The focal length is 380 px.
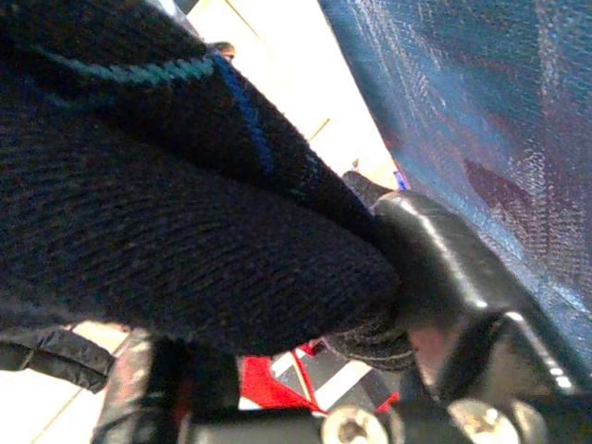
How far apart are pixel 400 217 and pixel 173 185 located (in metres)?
0.04

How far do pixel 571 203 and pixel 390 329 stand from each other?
0.13m

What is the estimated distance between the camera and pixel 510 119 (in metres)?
0.15

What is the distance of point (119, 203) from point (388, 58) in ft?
0.75

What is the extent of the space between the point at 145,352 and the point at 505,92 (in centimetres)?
15.3

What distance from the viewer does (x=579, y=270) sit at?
7.35 inches

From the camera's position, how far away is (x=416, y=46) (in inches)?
7.48

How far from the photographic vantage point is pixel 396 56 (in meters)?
0.23

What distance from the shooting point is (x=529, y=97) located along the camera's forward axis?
0.13 meters

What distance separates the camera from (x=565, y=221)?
0.555 feet

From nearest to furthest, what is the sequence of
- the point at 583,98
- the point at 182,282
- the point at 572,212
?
the point at 182,282, the point at 583,98, the point at 572,212

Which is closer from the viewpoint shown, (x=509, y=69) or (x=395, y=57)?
(x=509, y=69)

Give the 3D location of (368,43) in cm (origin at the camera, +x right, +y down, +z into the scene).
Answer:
(5.0, -12.1, 25.6)

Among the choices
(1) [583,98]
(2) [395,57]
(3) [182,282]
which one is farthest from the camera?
(2) [395,57]

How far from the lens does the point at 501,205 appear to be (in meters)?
0.22

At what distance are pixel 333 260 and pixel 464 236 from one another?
24 millimetres

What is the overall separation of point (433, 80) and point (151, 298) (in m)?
0.20

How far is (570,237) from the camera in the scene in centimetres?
17.4

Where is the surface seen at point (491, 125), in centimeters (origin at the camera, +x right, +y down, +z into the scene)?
(9.1, -4.4, 17.3)

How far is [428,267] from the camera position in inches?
2.50

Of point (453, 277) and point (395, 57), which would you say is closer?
point (453, 277)

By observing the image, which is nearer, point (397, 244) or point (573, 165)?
point (397, 244)

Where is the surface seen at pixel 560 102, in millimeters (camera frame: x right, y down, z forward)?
(85, -38, 120)
